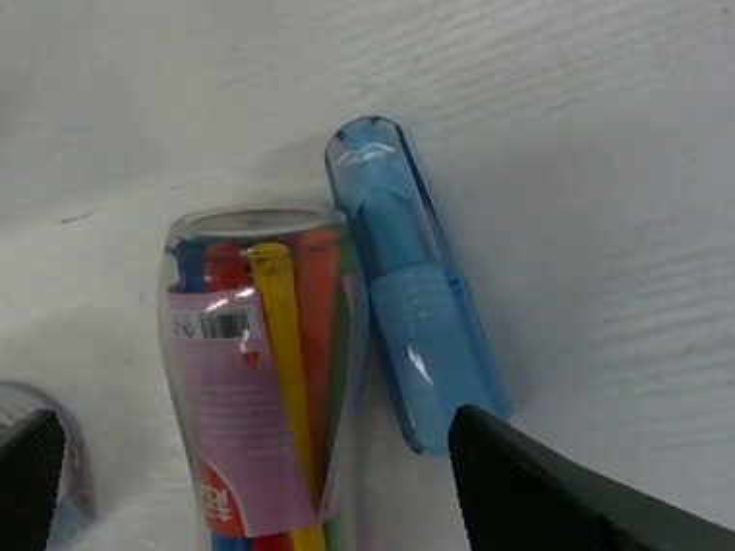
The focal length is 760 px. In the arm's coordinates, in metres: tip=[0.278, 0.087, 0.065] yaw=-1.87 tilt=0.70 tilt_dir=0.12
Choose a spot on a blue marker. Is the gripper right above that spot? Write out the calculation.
Blue marker: pixel (412, 310)
Spot straight below the gripper: (276, 389)
Offset right in the image ≈ 0.023 m
Offset up in the image ≈ 0.011 m
Image right, in the arm's axes = (cos(yaw), sin(yaw)) = (cos(-1.87), sin(-1.87)) = (-0.295, -0.956)
Image up, in the arm's axes = (-sin(yaw), cos(yaw)) = (0.956, -0.295)
Move = offset right · image right + offset up · image up = 0.023 · (-0.295, -0.956) + 0.011 · (0.956, -0.295) = (0.004, -0.025) m
Goal = tip + move = (0.278, 0.087) + (0.004, -0.025) = (0.282, 0.062) m
Distance to move = √(0.004² + (-0.025)²) = 0.025 m
Lined up (within 0.02 m)? 0.025 ≥ 0.02, so no
